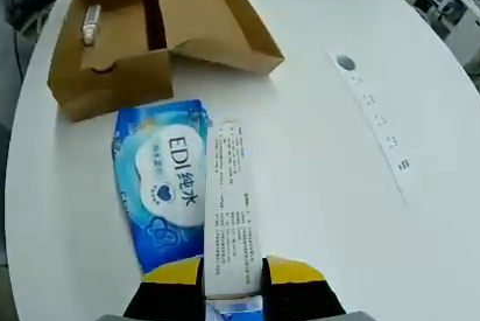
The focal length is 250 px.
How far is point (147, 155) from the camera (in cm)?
24.3
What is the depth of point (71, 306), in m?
0.197
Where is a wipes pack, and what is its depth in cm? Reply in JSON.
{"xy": [159, 138], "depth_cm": 25.3}
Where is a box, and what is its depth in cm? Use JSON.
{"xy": [177, 4], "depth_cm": 31.2}
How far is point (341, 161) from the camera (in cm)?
31.2
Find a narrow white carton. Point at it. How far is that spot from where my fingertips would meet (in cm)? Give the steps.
Where the fingertips would meet: pixel (254, 251), depth: about 12.8 cm
Narrow white carton: pixel (231, 243), depth: about 11.2 cm
Ahead = object depth - fingertip depth = 11.2 - 12.8 = -1.6 cm
Right of the fingertips: about -1.3 cm
Down from the fingertips: about -1.1 cm
Total distance = sqrt(ahead^2 + right^2 + down^2) = sqrt((-1.6)^2 + (-1.3)^2 + (-1.1)^2) = 2.3 cm
